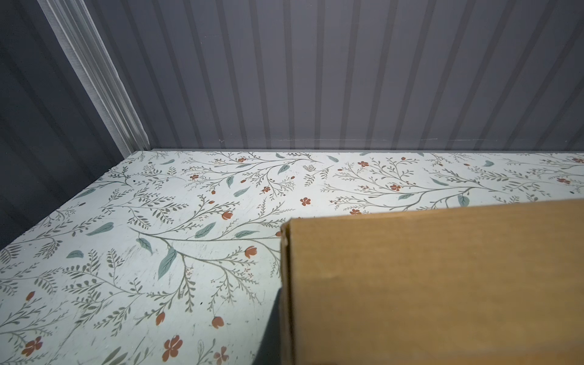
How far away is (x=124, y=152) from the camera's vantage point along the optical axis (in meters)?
0.48

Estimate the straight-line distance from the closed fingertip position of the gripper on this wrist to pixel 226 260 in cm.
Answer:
17.0

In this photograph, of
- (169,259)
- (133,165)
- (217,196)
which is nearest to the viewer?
(169,259)

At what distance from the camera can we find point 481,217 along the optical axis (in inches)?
2.87

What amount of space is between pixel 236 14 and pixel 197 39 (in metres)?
0.09

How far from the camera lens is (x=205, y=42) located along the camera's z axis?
1.240 feet

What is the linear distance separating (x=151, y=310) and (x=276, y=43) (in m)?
0.41

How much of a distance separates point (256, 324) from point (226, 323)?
0.094ft

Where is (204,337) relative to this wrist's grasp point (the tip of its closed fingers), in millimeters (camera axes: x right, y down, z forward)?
(-78, 78, 89)

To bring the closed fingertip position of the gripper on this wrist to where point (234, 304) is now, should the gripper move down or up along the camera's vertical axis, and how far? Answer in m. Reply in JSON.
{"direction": "down", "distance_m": 0.062}

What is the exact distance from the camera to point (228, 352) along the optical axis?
17.3 centimetres

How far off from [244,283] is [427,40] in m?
0.44

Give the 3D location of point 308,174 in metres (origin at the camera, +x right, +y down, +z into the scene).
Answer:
(0.029, -0.013, 0.366)

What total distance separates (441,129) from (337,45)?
0.873 feet

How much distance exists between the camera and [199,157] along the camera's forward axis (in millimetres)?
429

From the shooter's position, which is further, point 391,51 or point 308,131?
point 308,131

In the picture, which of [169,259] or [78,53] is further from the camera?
[78,53]

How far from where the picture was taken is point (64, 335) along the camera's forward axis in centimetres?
18.9

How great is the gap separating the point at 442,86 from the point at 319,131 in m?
0.24

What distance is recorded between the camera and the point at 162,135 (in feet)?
1.64

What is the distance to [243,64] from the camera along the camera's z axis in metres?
0.39

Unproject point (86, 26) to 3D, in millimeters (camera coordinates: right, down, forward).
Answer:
(-374, -266, 372)

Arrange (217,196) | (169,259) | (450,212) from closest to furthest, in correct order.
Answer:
(450,212) < (169,259) < (217,196)

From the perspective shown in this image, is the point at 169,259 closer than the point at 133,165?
Yes

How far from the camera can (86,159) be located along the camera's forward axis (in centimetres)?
40.4

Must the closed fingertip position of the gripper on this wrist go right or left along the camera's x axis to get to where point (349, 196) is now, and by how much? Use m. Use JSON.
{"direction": "right", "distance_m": 0.089}

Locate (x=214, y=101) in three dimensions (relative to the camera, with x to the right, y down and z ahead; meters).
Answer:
(-0.167, -0.162, 0.440)
